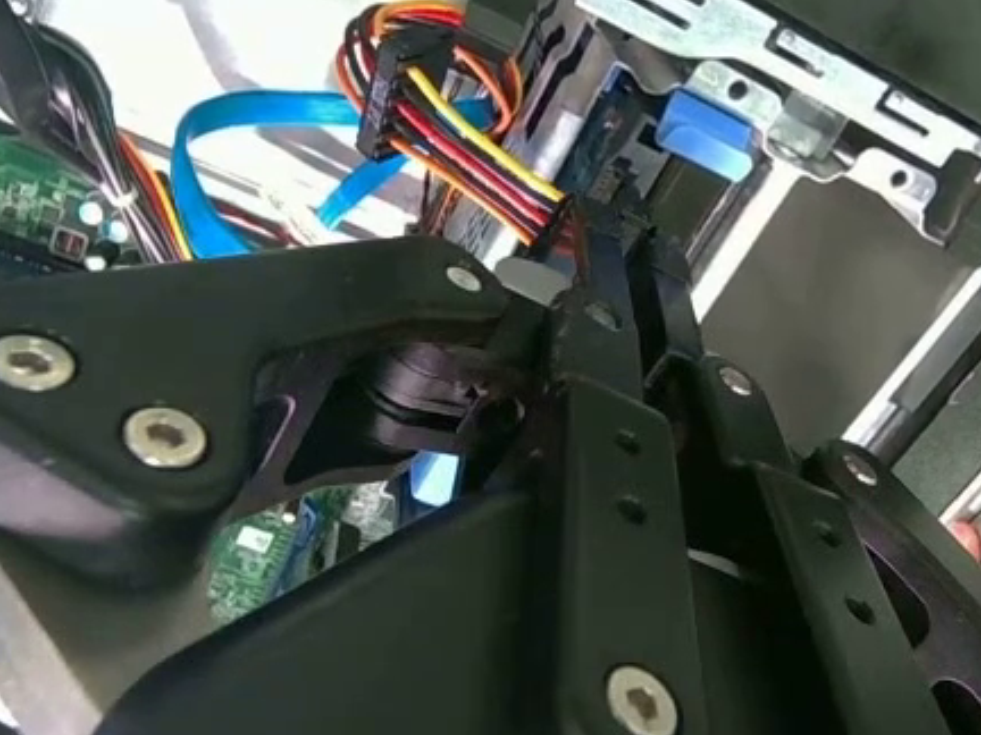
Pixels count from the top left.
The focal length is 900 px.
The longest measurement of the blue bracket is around 18 millimetres.
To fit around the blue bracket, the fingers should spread 11 millimetres.
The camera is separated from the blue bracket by 156 millimetres.
